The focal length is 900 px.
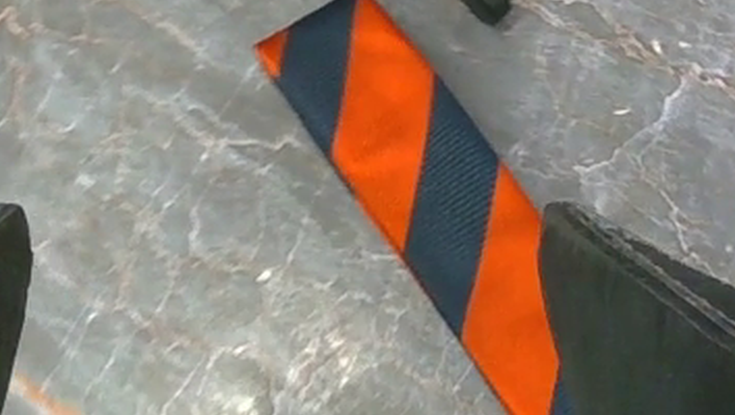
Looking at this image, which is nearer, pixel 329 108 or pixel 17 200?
pixel 329 108

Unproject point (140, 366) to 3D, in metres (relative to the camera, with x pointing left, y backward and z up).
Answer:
(0.061, -0.241, -0.042)

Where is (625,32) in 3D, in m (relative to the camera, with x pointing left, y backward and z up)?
(-0.071, -0.252, 0.049)

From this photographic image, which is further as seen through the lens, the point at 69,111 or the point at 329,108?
the point at 69,111

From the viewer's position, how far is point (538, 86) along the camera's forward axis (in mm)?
251

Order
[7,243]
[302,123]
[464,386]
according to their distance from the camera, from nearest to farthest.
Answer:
1. [7,243]
2. [464,386]
3. [302,123]

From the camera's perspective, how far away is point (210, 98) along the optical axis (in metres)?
0.261

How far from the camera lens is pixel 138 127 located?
261mm

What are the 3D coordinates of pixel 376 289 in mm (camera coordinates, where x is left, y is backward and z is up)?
(-2, -240, -21)

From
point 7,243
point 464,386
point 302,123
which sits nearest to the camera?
point 7,243

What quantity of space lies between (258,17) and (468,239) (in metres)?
0.097

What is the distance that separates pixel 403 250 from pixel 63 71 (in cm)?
12.3

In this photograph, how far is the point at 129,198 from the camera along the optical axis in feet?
0.837

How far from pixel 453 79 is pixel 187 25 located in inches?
3.25

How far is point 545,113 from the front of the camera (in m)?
0.248

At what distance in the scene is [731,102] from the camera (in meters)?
0.244

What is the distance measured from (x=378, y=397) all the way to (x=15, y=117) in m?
0.138

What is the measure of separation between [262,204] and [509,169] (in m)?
0.068

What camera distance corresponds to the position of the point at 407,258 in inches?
8.87

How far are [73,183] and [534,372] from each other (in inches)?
5.45

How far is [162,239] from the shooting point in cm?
25.0

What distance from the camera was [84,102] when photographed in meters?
0.265

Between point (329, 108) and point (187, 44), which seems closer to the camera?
point (329, 108)
